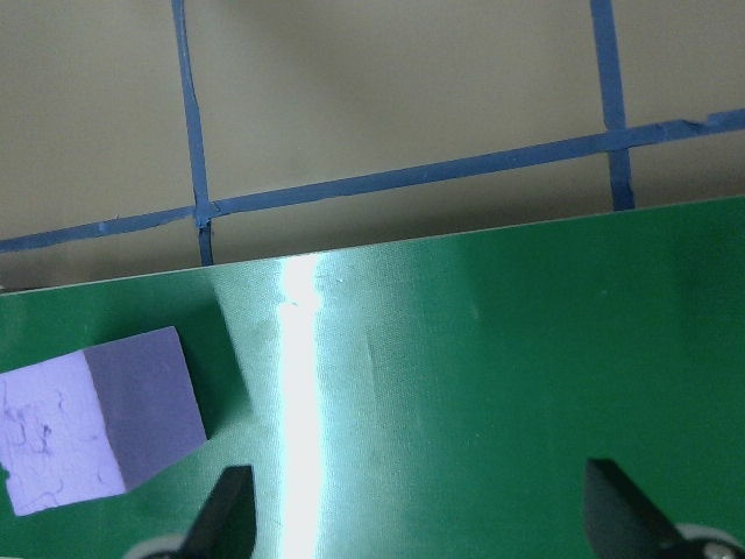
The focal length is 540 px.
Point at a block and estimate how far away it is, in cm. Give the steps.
Position in the image: (101, 416)
Edges: (76, 352), (115, 493)
Size in pixels = √((115 - 76)² + (493 - 352)²) = 146 px
True size ≈ 6.1 cm
Depth = focal length × true size / size in pixels = 540 × 6.1 / 146 = 22.6 cm
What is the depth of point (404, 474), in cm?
24.2
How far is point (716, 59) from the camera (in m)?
0.26
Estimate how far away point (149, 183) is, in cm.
35.0
